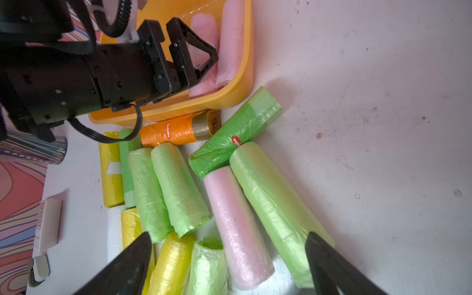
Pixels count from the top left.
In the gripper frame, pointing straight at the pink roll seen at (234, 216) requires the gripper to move down.
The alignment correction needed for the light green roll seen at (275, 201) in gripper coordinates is 53 mm to the right and 47 mm down.
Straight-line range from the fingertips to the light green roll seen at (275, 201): 106 mm.
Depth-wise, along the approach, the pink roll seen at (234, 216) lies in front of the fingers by 84 mm.
